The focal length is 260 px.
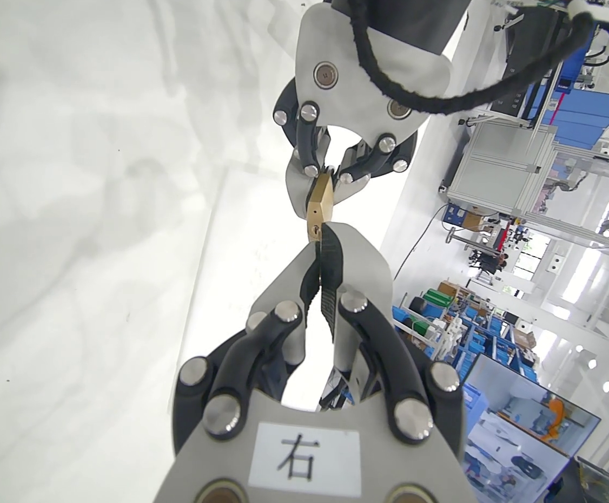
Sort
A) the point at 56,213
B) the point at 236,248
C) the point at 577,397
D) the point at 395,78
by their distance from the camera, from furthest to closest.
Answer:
the point at 577,397, the point at 236,248, the point at 56,213, the point at 395,78

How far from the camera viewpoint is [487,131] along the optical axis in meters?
2.643

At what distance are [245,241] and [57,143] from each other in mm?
169

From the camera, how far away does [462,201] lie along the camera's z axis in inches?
116.76

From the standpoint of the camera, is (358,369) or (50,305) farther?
(50,305)

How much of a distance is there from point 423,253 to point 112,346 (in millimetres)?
3830

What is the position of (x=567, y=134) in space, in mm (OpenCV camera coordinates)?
(4288, -1902, 3720)

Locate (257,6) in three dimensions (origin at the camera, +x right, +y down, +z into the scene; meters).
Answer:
(-0.037, -0.193, 0.183)

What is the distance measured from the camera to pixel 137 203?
19.0cm

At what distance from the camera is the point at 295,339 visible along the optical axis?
0.086m

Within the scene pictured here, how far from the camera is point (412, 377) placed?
6.7 centimetres

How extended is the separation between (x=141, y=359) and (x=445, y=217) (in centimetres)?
398.6

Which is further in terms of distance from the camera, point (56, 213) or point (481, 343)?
point (481, 343)

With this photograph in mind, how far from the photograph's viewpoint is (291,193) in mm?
165

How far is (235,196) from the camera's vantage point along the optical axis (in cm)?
24.4

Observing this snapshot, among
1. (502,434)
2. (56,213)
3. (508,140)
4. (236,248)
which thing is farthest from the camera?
(508,140)

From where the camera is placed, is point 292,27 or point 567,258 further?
point 567,258

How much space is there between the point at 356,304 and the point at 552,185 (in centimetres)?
352.3

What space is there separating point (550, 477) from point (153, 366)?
9.057 feet

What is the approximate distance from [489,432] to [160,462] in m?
2.467

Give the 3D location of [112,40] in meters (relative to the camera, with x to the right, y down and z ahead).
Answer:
(-0.117, -0.128, 0.139)

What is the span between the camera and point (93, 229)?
0.581ft

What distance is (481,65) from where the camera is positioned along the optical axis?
95.18 inches
